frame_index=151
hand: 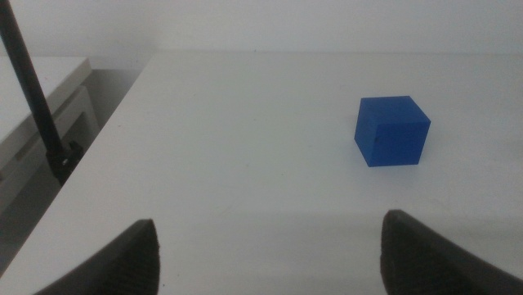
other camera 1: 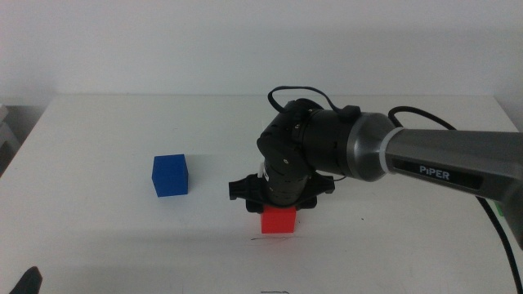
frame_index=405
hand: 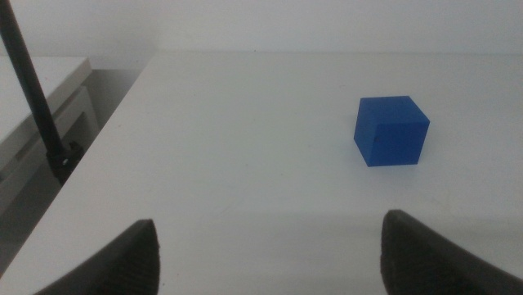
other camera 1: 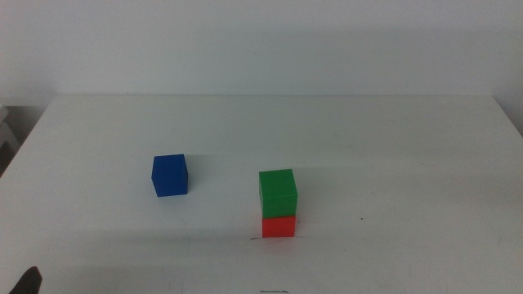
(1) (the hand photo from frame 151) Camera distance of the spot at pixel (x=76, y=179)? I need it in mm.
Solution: Depth: 357 millimeters.
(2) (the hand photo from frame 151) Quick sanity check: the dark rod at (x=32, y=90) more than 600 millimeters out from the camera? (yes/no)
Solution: No
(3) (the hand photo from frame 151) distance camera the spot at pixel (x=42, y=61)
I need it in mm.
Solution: Roughly 597 millimeters.
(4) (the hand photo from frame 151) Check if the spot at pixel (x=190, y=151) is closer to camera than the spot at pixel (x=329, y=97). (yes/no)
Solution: Yes
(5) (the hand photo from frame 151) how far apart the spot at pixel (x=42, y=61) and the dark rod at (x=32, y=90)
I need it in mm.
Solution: Somewhere around 198 millimeters.
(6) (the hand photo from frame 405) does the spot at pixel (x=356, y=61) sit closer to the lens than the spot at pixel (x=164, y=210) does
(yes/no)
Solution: No
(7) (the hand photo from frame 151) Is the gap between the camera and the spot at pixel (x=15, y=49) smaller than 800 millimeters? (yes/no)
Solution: Yes
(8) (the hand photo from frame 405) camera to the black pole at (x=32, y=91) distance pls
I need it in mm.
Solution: Maybe 435 millimeters.
